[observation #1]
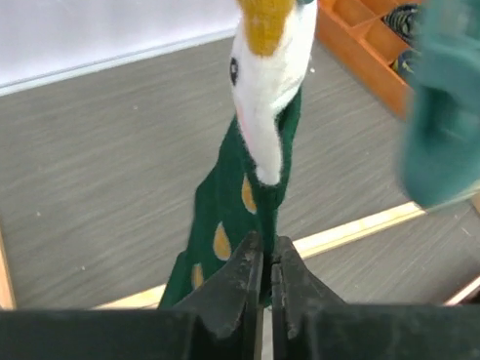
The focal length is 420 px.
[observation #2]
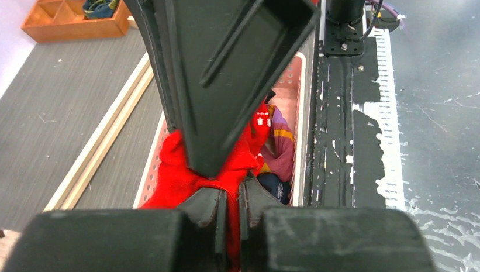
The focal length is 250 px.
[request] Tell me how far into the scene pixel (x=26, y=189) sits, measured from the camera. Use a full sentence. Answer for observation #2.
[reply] Judging by eye, pixel (x=26, y=189) is 46.4 cm from the camera.
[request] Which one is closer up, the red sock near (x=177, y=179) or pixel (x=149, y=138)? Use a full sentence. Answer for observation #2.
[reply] Between the red sock near (x=177, y=179) and pixel (x=149, y=138), the one closer to the camera is the red sock near (x=177, y=179).
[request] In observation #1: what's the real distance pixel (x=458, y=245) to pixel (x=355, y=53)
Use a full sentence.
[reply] The segment joining pixel (x=458, y=245) and pixel (x=355, y=53) has a length of 33.2 cm.
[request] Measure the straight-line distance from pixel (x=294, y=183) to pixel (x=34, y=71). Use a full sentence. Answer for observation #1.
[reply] Taking depth into account, pixel (x=294, y=183) and pixel (x=34, y=71) are 33.9 cm apart.
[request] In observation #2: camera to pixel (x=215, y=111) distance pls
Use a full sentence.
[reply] Relative to the camera, pixel (x=215, y=111) sits at a depth of 9.8 cm.
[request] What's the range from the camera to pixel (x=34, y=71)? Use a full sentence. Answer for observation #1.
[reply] The camera sees pixel (x=34, y=71) at a depth of 52.1 cm.
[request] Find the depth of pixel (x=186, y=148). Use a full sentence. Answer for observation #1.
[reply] The estimated depth of pixel (x=186, y=148) from the camera is 51.6 cm.
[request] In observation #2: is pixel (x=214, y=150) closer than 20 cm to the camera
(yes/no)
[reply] yes
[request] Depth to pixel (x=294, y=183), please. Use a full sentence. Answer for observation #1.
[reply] The z-distance from the camera to pixel (x=294, y=183) is 52.7 cm.
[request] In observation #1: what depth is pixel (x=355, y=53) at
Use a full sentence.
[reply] The image puts pixel (x=355, y=53) at a depth of 66.3 cm.
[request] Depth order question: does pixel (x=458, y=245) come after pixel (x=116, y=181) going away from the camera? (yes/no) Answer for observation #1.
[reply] yes
